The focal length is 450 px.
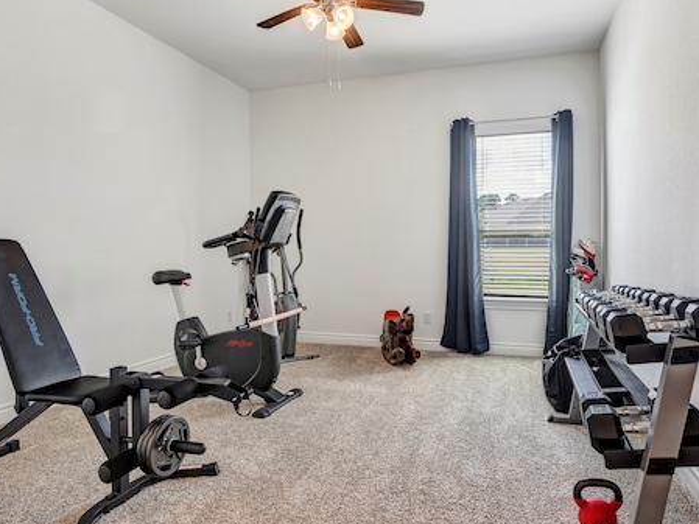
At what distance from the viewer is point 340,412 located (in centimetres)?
281

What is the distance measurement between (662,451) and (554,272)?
2835 mm

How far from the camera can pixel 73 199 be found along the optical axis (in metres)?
3.12

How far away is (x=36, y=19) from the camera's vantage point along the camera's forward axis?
2.86 m

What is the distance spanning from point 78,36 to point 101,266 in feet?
5.17

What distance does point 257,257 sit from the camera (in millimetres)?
2972

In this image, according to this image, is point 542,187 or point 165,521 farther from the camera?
point 542,187

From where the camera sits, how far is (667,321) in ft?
4.10

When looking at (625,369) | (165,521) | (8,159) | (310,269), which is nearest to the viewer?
(165,521)

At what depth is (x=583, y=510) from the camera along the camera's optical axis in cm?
156

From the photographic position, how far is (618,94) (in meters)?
2.96

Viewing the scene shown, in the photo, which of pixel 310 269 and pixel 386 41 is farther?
pixel 310 269

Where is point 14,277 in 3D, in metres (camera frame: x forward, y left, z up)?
(2.24, 1.56, -0.07)

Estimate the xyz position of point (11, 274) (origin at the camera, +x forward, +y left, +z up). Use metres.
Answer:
(2.23, 1.57, -0.05)

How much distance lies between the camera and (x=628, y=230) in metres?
2.80

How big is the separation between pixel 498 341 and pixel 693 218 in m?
2.56

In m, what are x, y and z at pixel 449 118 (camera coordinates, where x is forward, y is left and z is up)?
(4.20, -0.97, 1.38)

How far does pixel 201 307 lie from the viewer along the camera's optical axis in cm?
438

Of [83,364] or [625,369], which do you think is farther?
[83,364]

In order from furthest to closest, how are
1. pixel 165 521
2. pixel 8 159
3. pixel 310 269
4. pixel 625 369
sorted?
1. pixel 310 269
2. pixel 8 159
3. pixel 625 369
4. pixel 165 521

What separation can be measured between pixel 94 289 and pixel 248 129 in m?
2.45

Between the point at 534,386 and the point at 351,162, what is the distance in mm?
2702

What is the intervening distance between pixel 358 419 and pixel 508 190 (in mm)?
2543
